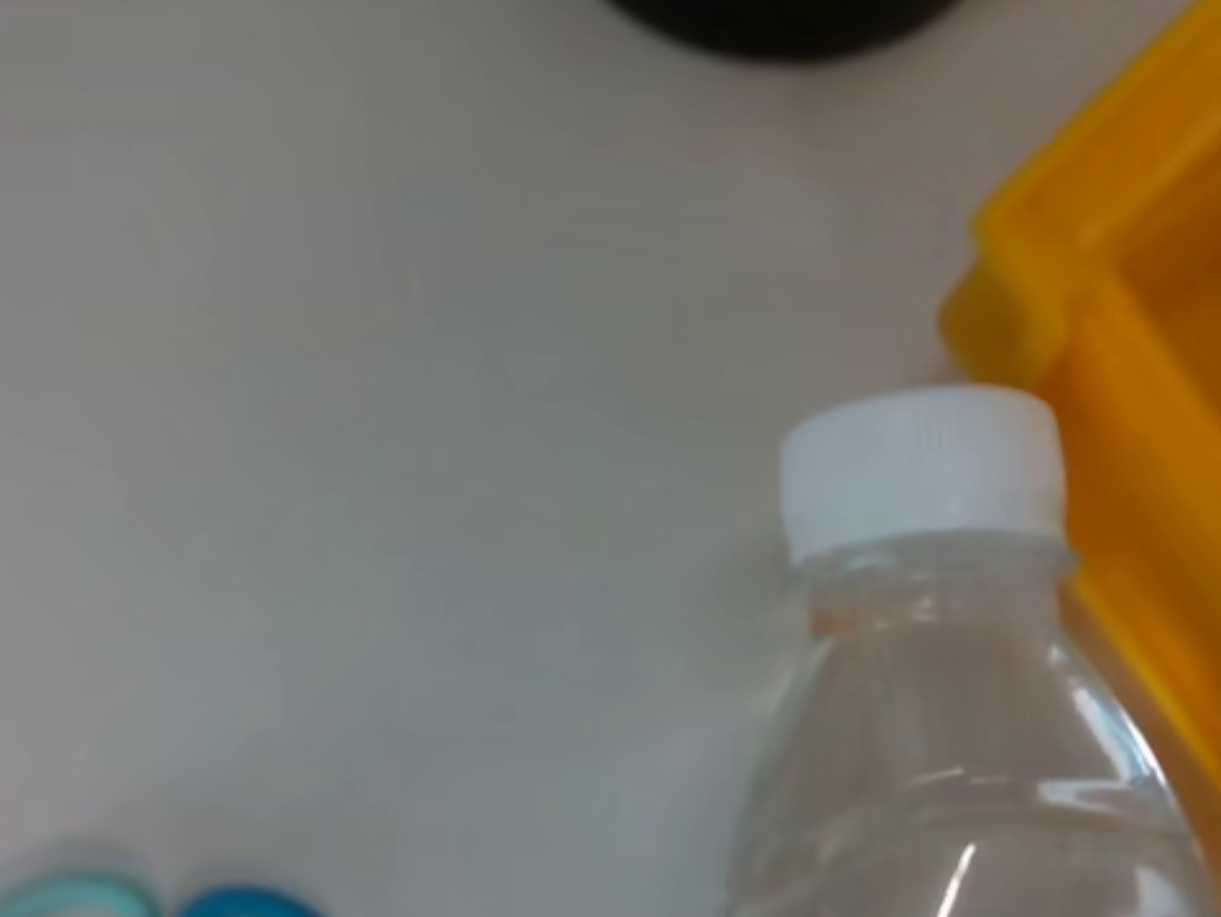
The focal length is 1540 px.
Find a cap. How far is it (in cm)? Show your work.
Position in the image: (956, 458)
Endpoints: (914, 391), (927, 531)
Span in pixels = √((927 − 914)² + (531 − 391)²) = 141 px
Real span ≈ 1.6 cm
Depth = focal length × real span / span in pixels = 1540 × 1.6 / 141 = 17.5 cm
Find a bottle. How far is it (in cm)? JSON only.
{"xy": [757, 19], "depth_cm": 22.4}
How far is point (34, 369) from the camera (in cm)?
21.9
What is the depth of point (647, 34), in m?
0.24
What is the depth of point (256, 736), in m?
0.21
